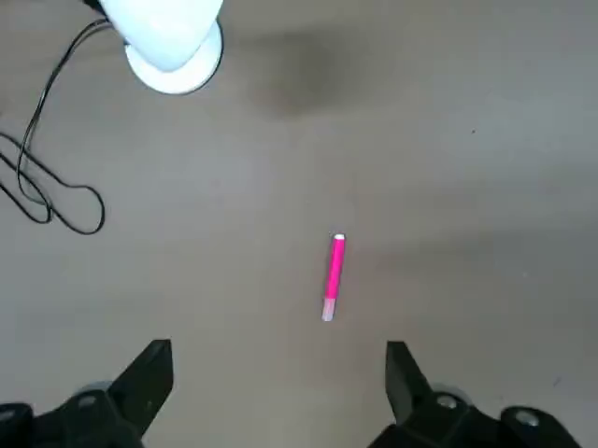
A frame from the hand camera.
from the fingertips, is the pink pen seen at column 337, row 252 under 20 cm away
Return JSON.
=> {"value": false}
